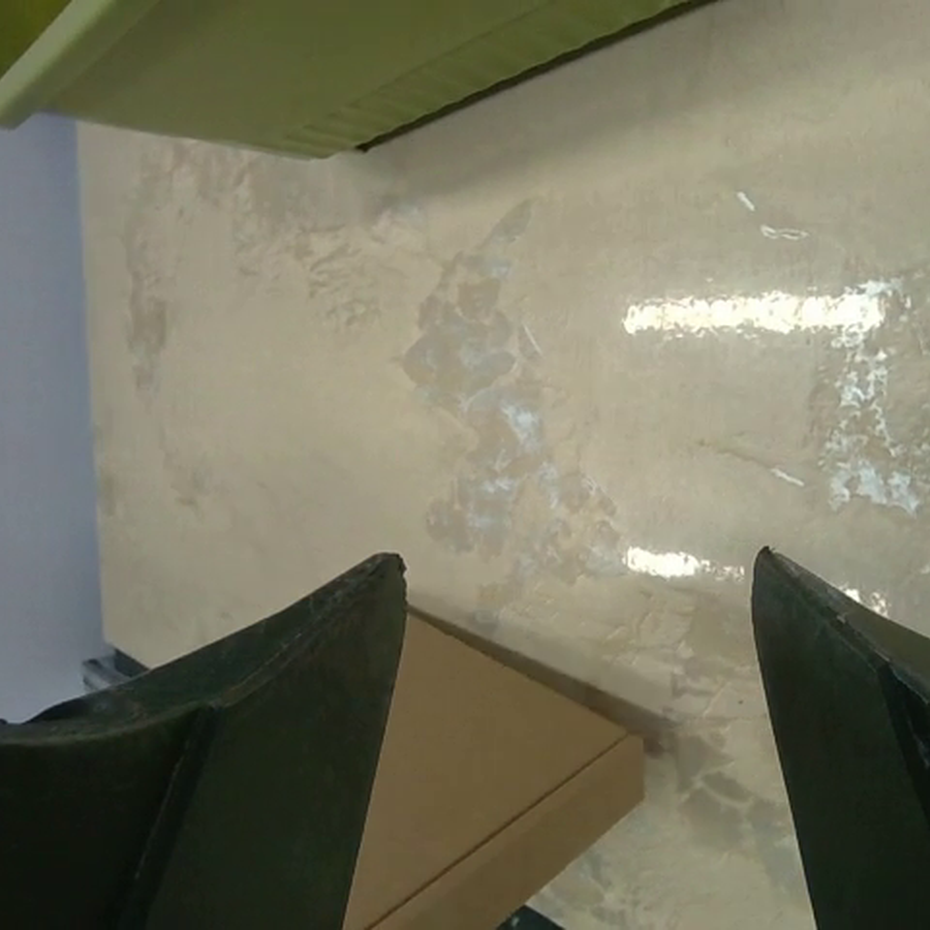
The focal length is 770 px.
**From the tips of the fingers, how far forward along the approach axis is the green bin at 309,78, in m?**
The green bin at 309,78: 0.217 meters.

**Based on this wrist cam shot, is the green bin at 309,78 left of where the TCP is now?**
yes

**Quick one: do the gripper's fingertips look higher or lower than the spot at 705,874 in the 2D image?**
In the 2D image, the gripper's fingertips appear higher than the spot at 705,874.

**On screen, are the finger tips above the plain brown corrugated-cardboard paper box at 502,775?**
Yes.

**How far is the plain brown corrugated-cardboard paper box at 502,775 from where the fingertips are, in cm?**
About 15.4 centimeters.

